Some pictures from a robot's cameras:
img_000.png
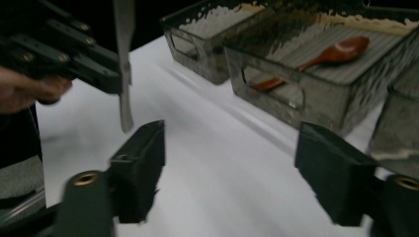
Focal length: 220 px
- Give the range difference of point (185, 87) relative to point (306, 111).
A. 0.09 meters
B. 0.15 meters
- B
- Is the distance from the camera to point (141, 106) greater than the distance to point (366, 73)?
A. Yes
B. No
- A
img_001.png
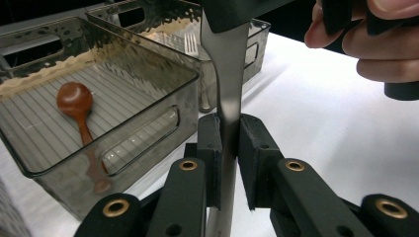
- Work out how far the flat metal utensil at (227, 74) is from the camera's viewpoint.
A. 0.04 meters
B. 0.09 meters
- B
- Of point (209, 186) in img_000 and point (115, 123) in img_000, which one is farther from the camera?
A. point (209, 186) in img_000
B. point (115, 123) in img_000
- B
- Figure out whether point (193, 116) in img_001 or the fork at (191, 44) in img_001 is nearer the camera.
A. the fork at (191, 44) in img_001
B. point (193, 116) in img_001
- B
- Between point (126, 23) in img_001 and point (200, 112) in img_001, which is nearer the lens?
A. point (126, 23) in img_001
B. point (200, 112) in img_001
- B
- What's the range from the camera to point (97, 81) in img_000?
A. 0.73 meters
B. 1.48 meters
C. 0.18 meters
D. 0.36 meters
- C
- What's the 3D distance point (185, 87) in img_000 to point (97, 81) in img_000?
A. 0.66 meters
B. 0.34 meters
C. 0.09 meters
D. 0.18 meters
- D
